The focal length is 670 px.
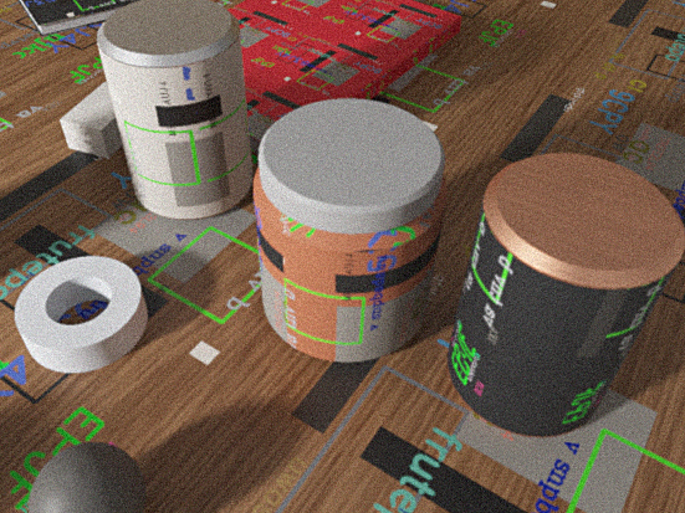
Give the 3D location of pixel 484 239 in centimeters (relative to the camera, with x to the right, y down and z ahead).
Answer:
(5.4, -0.7, 25.6)

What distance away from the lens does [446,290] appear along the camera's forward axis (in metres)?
0.37

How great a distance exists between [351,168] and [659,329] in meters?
0.19

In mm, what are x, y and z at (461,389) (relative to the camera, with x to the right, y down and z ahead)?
(55, 62, 312)

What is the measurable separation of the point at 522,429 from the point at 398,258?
0.10 meters

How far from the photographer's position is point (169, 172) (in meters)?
0.37

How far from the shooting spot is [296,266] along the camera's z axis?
0.29 m

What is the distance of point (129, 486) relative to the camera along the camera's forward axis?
0.25 meters

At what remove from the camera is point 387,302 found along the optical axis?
0.981 feet

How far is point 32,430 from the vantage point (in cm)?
30.2

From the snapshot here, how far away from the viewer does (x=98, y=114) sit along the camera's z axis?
0.44 m

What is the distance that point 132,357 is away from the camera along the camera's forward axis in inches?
13.03

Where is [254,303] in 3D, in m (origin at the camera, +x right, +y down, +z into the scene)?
(-0.047, 0.025, 0.357)

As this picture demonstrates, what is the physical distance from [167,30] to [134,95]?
0.04 metres

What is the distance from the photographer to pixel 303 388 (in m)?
0.32
